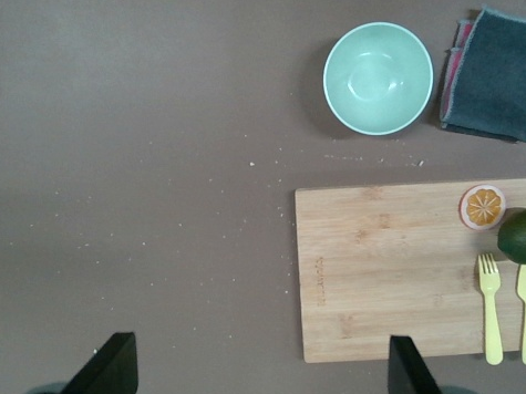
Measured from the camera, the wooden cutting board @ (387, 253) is 0.543 meters away.
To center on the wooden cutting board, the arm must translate right.
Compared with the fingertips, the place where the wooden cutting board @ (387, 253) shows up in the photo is higher.
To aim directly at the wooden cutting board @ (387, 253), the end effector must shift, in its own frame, down.
